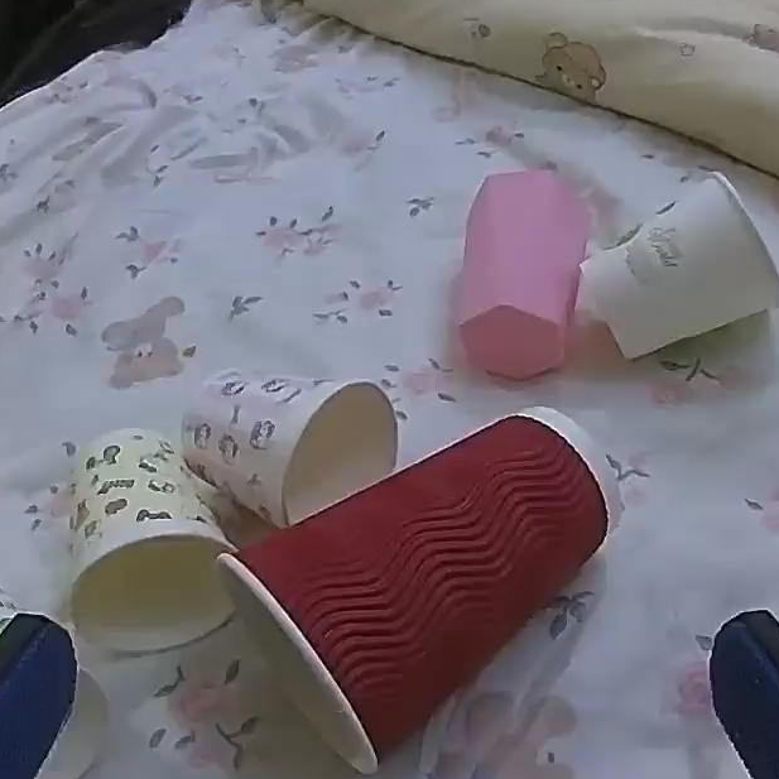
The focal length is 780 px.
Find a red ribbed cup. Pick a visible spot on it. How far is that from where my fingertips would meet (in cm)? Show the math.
Where the fingertips would meet: pixel (398, 613), depth ~ 12.9 cm
Red ribbed cup: pixel (376, 605), depth ~ 22.3 cm
Forward = object depth - fingertip depth = 22.3 - 12.9 = 9.4 cm
Right of the fingertips ~ -0.5 cm
Down from the fingertips ~ 2.4 cm
Distance = sqrt(forward**2 + right**2 + down**2) = sqrt(9.4**2 + (-0.5)**2 + 2.4**2) = 9.7 cm
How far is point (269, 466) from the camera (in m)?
0.286
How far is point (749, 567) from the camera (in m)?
0.277
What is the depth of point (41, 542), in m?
0.346
